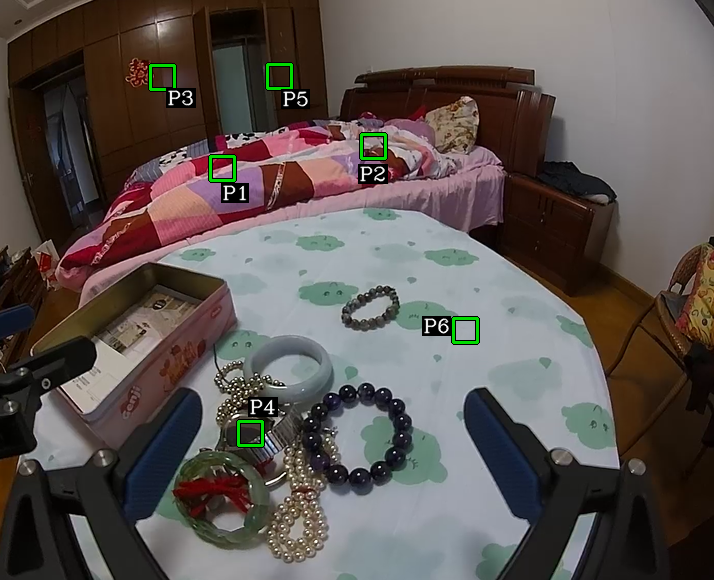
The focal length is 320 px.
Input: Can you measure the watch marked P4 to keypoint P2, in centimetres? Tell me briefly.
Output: The distance from the watch marked P4 to keypoint P2 is 141.4cm.
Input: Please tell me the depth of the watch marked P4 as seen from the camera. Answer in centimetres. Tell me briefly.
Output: The range from the camera to the watch marked P4 is 18.7cm.
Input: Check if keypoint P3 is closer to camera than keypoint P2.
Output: no
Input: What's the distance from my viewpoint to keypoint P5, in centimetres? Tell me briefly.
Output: Along the camera's viewing axis, keypoint P5 is 275.3cm out.
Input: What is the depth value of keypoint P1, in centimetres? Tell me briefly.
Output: Relative to the camera, keypoint P1 sits at a depth of 109.1cm.
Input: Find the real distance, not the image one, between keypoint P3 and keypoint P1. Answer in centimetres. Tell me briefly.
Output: The segment joining keypoint P3 and keypoint P1 has a length of 239.7cm.
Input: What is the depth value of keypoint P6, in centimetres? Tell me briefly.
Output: The z-distance from the camera to keypoint P6 is 28.7cm.
